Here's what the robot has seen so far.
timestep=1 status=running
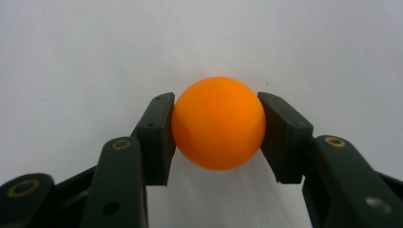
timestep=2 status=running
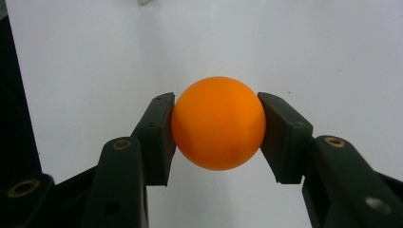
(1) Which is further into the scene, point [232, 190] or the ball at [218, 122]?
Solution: point [232, 190]
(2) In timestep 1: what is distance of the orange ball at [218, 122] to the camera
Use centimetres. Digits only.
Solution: 8.5
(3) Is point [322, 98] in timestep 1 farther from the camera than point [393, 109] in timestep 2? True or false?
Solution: False
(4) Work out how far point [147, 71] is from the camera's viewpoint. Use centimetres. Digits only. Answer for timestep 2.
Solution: 23.6
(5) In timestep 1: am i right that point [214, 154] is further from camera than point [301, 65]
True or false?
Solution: False
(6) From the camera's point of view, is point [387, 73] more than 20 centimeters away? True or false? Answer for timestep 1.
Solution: False
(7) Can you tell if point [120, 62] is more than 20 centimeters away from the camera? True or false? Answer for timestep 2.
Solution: True
